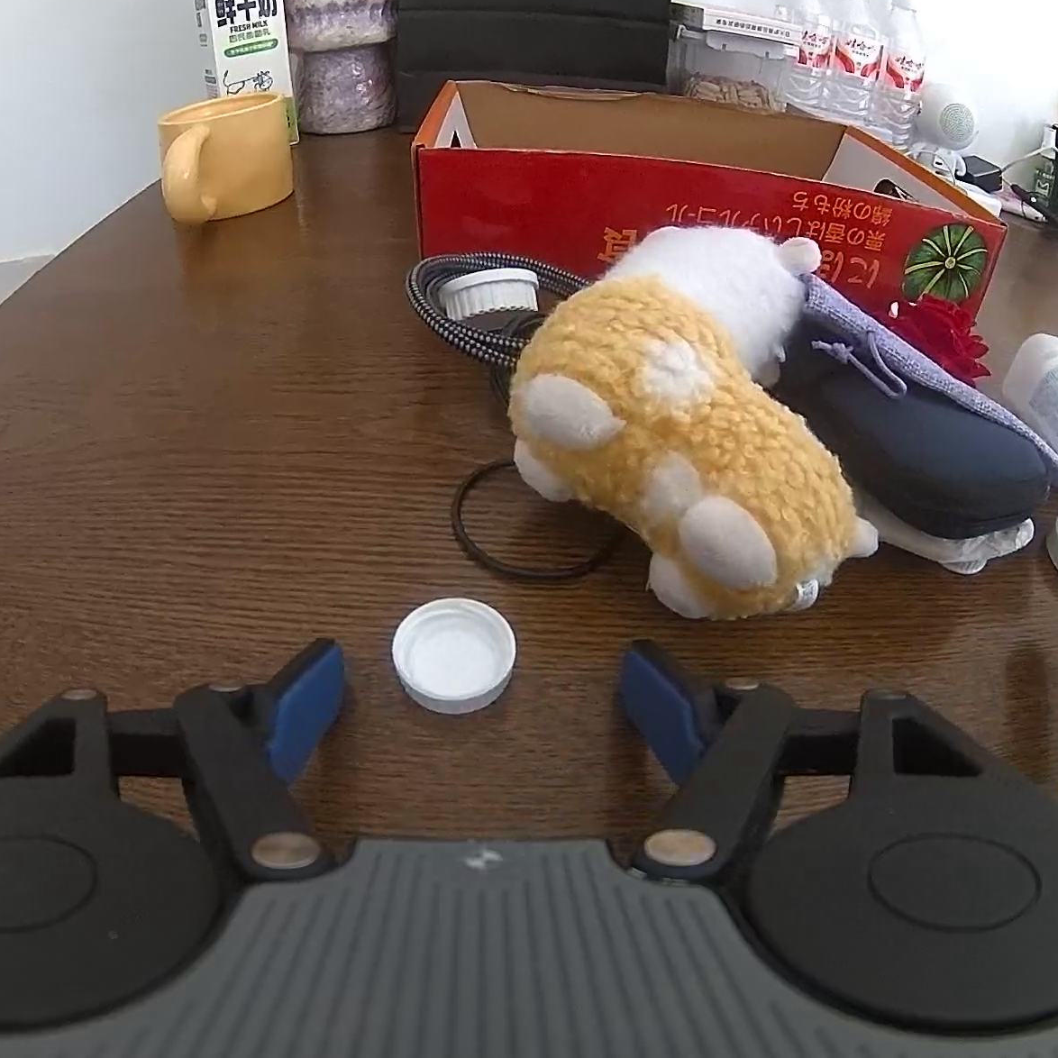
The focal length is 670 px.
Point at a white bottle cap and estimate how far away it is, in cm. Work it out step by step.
Location: (455, 655)
Opposite edges: (391, 656), (516, 656)
Apparent size = 516 − 391 = 125 px
Physical size ≈ 3.0 cm
Depth = focal length × physical size / apparent size = 670 × 3.0 / 125 = 16.1 cm
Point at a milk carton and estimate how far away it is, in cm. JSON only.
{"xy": [243, 22], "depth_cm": 47.1}
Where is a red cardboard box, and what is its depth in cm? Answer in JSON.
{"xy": [670, 203], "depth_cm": 28.6}
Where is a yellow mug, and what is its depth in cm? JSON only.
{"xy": [228, 158], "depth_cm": 38.7}
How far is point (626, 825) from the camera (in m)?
0.14
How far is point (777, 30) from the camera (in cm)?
44.9
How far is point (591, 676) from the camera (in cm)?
16.5
